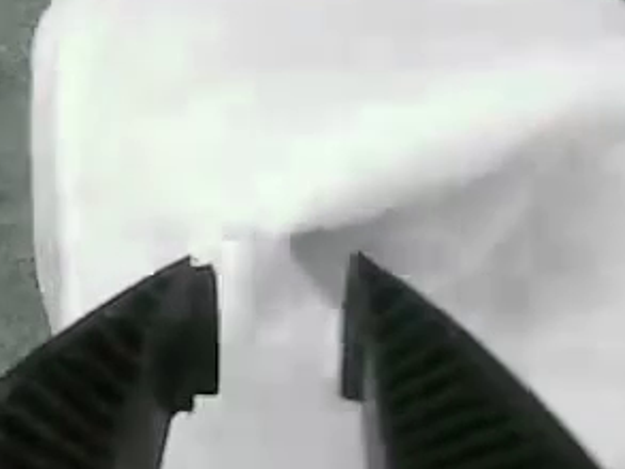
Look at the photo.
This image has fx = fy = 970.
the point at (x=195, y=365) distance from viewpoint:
0.129 m
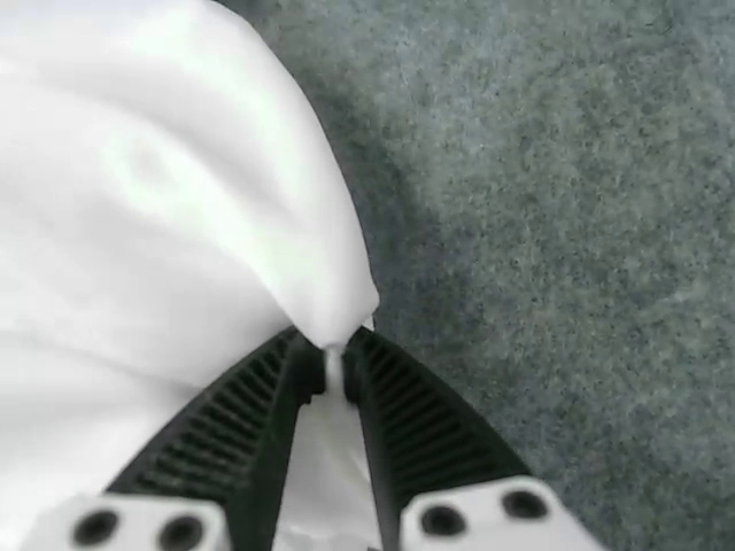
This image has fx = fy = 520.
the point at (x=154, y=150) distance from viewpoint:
0.140 m
